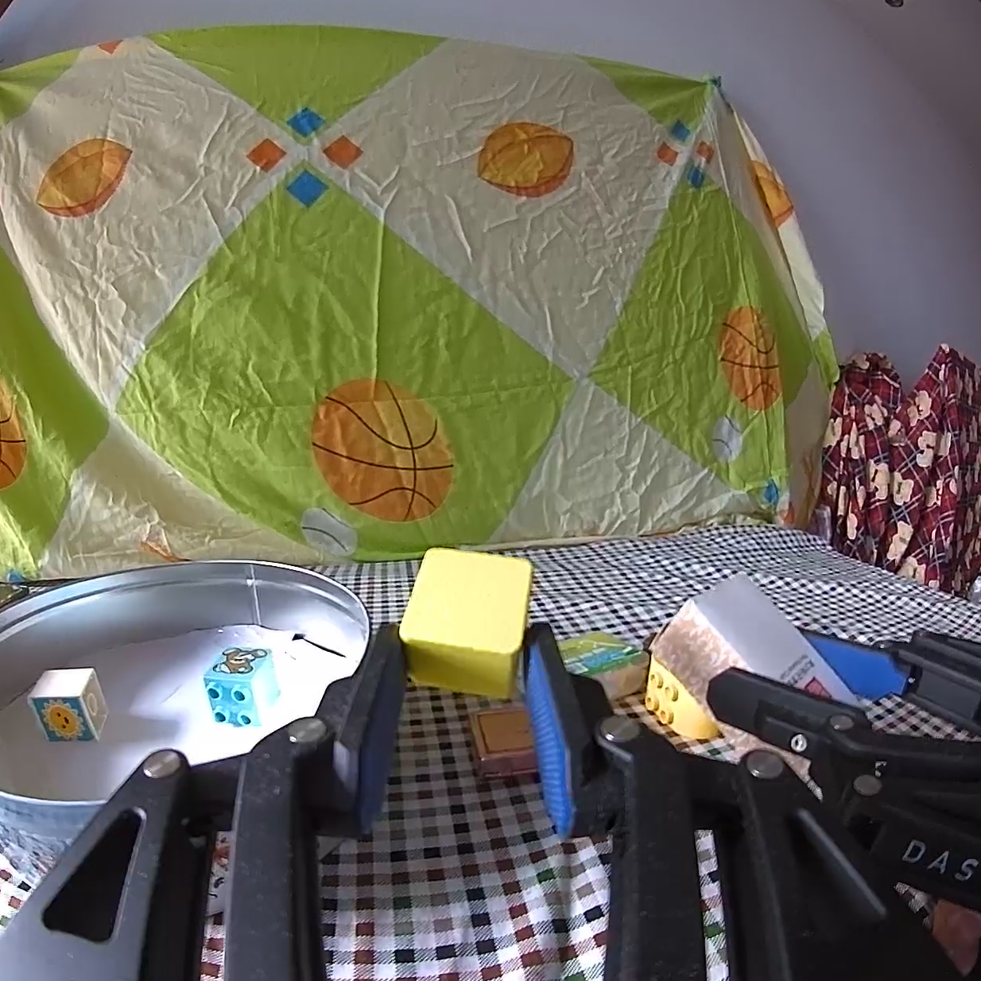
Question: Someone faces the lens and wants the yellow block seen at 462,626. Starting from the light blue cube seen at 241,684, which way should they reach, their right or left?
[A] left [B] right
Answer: A

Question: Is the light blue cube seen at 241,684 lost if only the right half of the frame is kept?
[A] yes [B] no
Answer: A

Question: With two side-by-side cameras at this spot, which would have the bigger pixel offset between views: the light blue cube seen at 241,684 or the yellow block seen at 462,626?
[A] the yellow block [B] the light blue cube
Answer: A

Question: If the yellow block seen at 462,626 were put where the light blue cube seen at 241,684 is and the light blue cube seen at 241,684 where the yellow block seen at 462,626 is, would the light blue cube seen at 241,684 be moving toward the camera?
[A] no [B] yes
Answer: B

